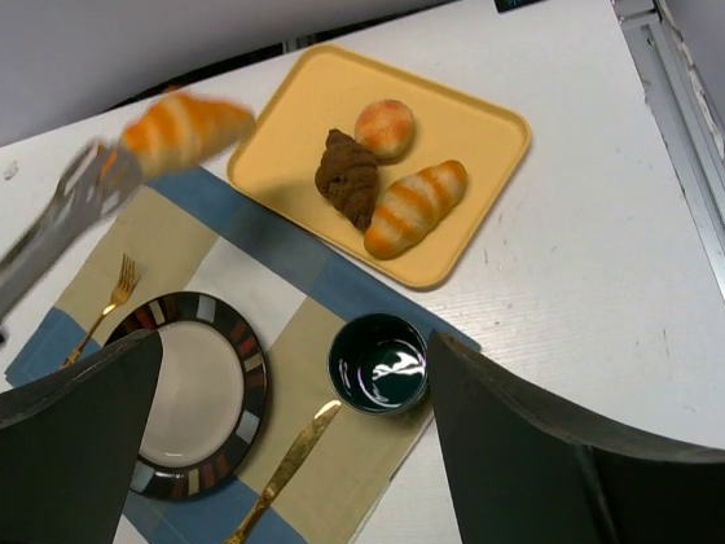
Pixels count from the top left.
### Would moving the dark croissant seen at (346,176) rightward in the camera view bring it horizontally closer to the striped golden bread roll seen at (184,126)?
no

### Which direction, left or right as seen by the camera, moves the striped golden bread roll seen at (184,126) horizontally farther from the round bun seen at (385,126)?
left

